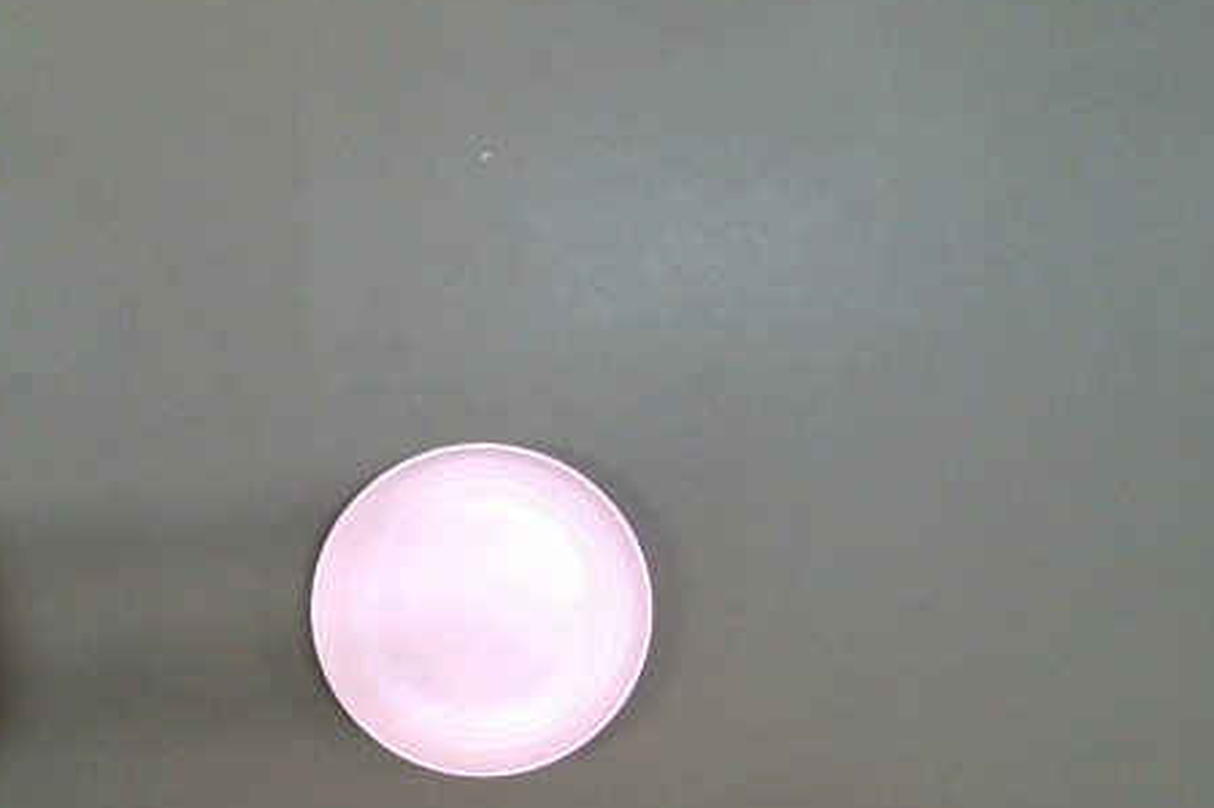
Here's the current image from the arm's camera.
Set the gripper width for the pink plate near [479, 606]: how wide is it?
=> 198 mm
